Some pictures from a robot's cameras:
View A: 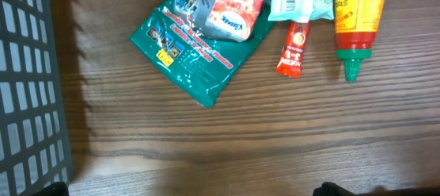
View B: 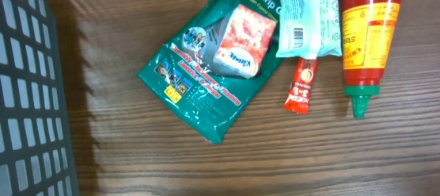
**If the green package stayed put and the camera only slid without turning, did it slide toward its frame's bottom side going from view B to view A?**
Yes

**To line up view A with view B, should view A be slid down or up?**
Down

